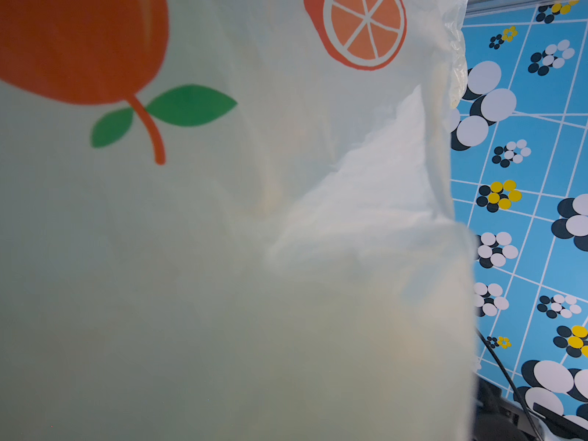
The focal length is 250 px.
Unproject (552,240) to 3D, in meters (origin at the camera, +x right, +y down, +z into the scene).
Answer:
(0.638, 0.048, 0.523)

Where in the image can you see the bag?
(232, 267)

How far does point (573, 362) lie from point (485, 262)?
29.0 cm

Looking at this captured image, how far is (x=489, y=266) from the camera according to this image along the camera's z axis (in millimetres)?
629

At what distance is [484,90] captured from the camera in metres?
0.569

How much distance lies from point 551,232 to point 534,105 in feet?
0.967

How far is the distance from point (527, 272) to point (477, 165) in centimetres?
29.3

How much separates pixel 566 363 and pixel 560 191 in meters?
0.413

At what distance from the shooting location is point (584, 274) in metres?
0.494

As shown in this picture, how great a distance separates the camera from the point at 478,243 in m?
0.637

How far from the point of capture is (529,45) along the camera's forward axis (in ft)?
1.623

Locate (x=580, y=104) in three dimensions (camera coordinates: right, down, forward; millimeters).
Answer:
(648, -244, 452)

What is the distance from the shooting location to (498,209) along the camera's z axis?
1.936 ft

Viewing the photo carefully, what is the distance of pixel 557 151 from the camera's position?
1.611ft

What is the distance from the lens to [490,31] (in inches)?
21.20

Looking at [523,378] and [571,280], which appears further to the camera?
[523,378]
